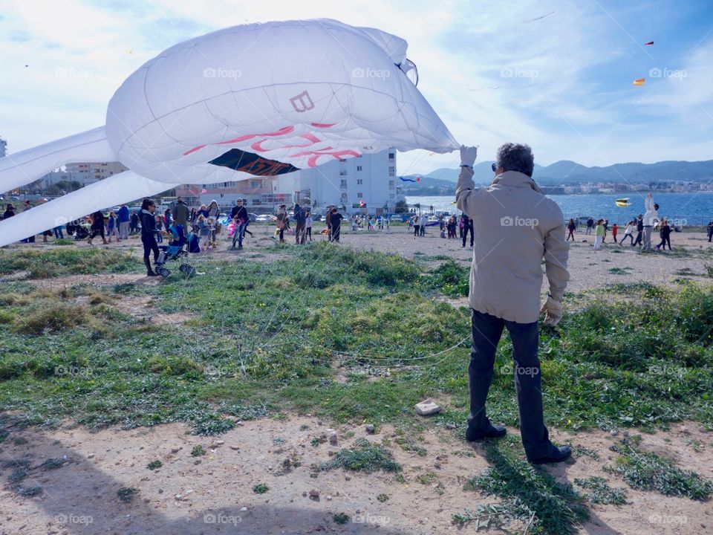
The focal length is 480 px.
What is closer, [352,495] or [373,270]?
[352,495]

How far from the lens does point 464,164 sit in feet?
13.1

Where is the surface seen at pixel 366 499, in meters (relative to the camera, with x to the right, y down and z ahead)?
(0.07, 1.61, 3.33)

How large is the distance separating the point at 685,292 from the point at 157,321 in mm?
8374

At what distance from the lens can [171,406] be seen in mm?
4781

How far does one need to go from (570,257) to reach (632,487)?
1659cm

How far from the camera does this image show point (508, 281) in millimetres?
3578

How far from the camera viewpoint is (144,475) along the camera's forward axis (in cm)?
363

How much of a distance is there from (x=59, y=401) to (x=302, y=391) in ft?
8.06

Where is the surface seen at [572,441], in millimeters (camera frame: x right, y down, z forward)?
(1845, 1484, 4082)

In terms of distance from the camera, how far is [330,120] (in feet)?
16.9

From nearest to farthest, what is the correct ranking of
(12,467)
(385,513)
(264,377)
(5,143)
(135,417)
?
1. (385,513)
2. (12,467)
3. (135,417)
4. (264,377)
5. (5,143)

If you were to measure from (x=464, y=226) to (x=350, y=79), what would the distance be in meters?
20.3

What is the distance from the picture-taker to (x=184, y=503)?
10.8 ft

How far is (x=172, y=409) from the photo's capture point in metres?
4.69

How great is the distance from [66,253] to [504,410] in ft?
47.0

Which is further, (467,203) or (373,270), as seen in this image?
(373,270)

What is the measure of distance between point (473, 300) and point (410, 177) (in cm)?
564

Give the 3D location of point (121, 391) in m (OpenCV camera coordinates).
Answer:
(-2.48, 1.31, 5.06)

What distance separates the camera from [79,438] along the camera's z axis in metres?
4.21

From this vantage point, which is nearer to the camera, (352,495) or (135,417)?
(352,495)

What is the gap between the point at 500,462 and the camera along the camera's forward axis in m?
3.69

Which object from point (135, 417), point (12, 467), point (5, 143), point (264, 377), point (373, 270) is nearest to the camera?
point (12, 467)
